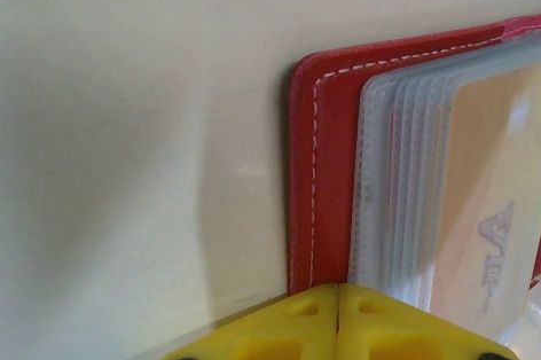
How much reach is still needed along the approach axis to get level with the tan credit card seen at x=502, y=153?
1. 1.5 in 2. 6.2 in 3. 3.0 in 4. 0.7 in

4

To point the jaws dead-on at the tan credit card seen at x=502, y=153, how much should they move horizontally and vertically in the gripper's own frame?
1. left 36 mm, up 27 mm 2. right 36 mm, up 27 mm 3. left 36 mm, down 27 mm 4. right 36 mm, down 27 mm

2

